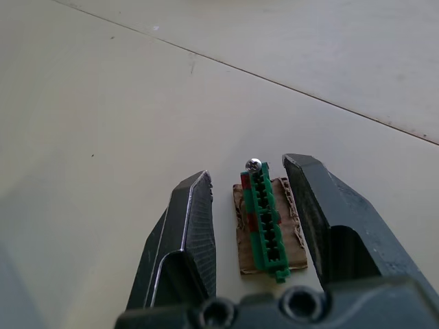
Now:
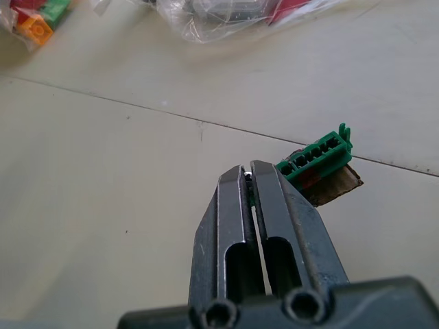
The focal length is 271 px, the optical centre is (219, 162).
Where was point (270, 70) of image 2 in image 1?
[278, 13]
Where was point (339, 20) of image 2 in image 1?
out of view
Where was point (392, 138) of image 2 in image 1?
[393, 101]
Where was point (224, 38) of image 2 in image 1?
out of view
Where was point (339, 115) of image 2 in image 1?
[344, 69]
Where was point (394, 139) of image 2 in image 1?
[395, 102]
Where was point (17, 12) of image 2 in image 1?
out of view
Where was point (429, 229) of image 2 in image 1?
[414, 193]
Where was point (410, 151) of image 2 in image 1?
[409, 117]
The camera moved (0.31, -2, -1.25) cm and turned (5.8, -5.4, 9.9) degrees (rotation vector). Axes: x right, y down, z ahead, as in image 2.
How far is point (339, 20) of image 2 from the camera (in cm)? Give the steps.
In image 1: out of view, so can't triangulate
Estimated depth ≈ 19.3 cm
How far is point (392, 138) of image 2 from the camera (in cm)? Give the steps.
In image 1: (393, 101)
Lens distortion: small
With the camera's turn undone = (393, 101) rotated by (-5.8, 5.4, -9.9) degrees = (415, 94)
Disparity in y = 94 - 138 = -44 px
Pixels from centre = 94 - 162 = -68 px
Depth = (focal length × move down - pixels from centre × move ahead) / disparity = (271 × (-2) - (-68) × (-1.25)) / (-44) = (-542 - 85) / (-44) = -627 / (-44) = 14.2 cm
